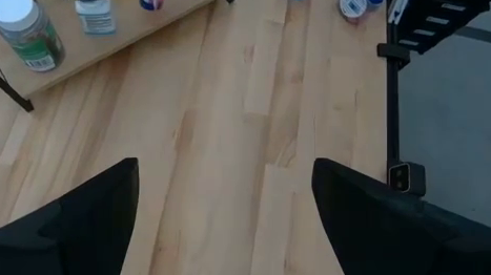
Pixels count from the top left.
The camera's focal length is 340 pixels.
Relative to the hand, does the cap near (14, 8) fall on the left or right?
Left.
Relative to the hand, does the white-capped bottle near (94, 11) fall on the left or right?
Left.
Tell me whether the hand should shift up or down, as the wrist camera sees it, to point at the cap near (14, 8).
Up.
